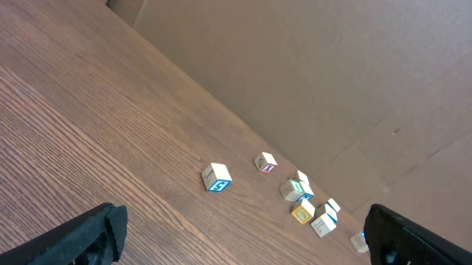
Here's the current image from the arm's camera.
**Question:** Is the gripper more to the left than the smooth butterfly cube at [304, 209] is?
**Answer:** yep

**Question:** Is 38 centimetres more than the distance from the fingertips to the cream cube at [215, 175]?
**Answer:** yep

**Question:** What's the forward offset of the smooth butterfly cube at [304, 209] from the fingertips along the tool axis? [centimeters] Roughly is fine. Just the number.
**Answer:** 27

